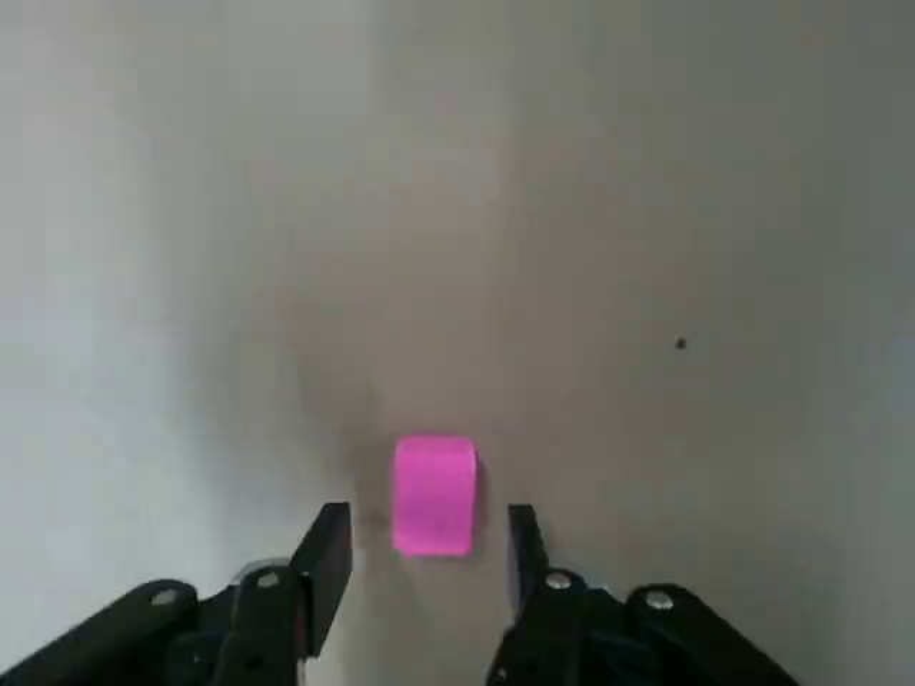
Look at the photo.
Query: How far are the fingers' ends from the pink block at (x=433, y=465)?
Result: 18 mm
